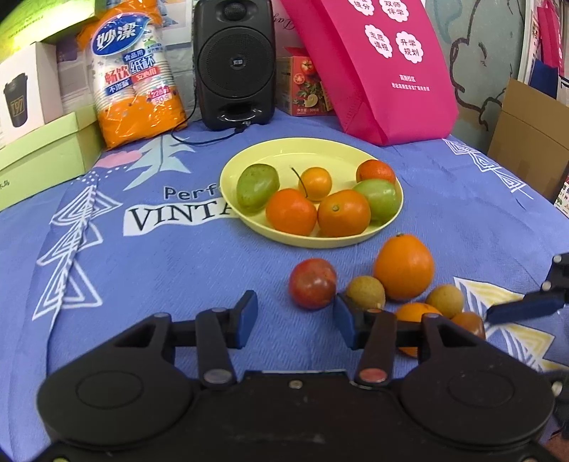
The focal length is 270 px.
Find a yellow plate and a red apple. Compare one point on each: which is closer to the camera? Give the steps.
Yellow plate: at (329, 241), depth ≈ 19.6 cm
Red apple: at (312, 283), depth ≈ 15.2 cm
Compare the depths: 15.2 < 19.6
Closer to the camera: red apple
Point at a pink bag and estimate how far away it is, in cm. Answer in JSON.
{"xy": [384, 68], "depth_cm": 35.1}
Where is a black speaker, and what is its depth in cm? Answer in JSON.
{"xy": [235, 64], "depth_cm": 32.9}
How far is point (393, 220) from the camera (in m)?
0.238
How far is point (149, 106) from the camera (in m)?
0.335
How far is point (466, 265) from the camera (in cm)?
19.0
